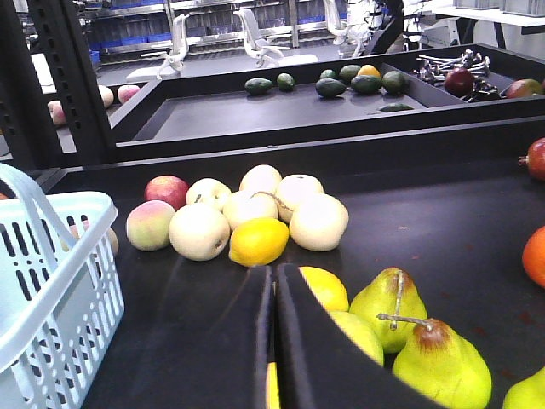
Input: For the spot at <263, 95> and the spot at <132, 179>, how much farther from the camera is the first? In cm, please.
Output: ~65.9 cm
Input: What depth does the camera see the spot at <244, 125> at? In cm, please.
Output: ~119.1 cm
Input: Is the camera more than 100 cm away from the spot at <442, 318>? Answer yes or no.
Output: No
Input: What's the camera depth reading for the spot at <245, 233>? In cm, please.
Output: ~57.0 cm
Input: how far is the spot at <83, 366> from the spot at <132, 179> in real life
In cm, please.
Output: ~46.8 cm
